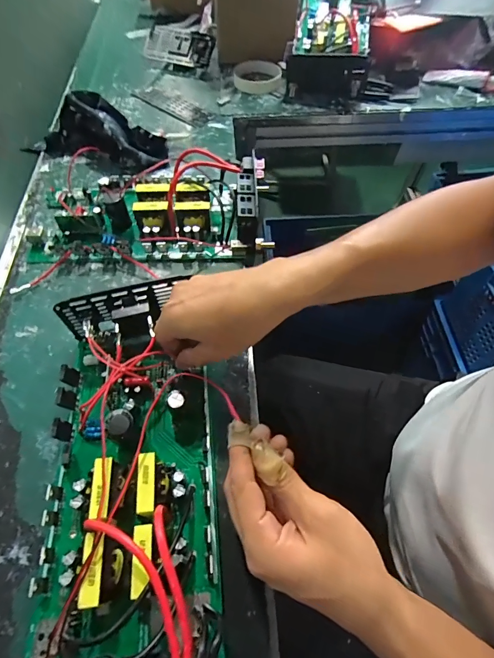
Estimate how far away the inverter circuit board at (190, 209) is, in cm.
42.2
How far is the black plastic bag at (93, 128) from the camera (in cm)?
49.1
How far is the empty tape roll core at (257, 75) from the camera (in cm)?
61.2
